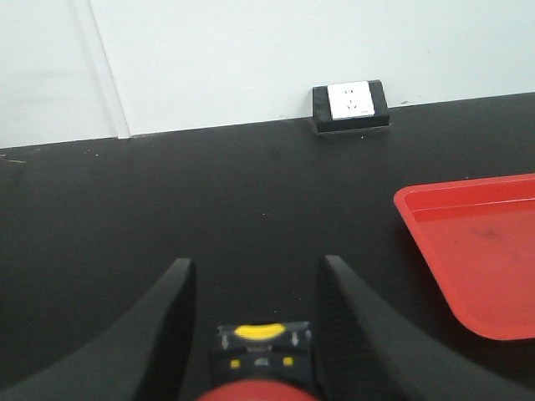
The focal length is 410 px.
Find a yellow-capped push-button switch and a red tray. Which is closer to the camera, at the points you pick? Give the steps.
Yellow-capped push-button switch: at (259, 332), depth: about 10.4 cm
Red tray: at (472, 227), depth: about 55.5 cm
Depths: 10.4 < 55.5
Closer: yellow-capped push-button switch
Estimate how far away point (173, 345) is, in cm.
8.7
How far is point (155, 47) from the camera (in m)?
0.851
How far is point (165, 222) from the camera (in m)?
0.648
